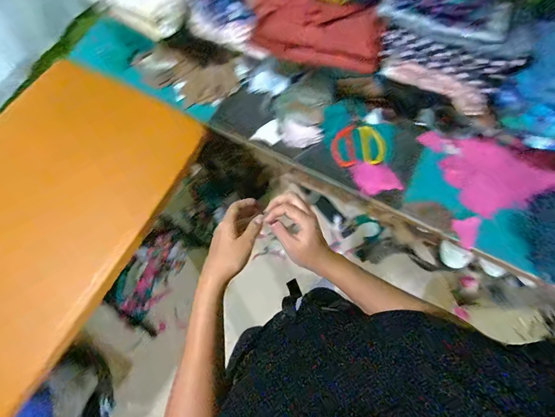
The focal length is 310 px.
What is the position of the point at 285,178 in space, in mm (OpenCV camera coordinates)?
(32, -133, 1380)

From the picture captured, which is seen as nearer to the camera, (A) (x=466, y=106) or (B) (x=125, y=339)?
(A) (x=466, y=106)

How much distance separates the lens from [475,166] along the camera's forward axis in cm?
84.2

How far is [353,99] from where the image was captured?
82.9 cm

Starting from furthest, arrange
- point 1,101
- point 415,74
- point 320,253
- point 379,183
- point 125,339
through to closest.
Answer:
point 125,339, point 1,101, point 379,183, point 415,74, point 320,253

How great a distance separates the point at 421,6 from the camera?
0.478 metres

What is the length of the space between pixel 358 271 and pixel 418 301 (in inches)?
3.35

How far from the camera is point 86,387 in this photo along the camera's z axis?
1015 mm

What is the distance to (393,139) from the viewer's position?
81.8cm

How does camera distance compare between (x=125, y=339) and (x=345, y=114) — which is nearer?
(x=345, y=114)

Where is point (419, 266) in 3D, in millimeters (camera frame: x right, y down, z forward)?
(566, 230, 1312)

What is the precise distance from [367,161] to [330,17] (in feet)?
1.210

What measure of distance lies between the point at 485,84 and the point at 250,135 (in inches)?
20.47

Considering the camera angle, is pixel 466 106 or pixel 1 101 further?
pixel 1 101

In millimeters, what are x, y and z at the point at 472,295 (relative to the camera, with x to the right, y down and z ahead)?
(754, 335, 1287)

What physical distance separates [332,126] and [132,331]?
1.095m

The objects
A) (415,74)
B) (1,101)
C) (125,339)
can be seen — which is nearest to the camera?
(415,74)

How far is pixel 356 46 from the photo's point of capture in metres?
0.543

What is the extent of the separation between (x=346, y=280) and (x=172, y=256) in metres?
1.073

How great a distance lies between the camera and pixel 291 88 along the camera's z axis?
84.1 centimetres

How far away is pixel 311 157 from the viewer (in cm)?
79.3

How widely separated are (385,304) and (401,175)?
0.458 m

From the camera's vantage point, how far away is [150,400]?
3.967ft
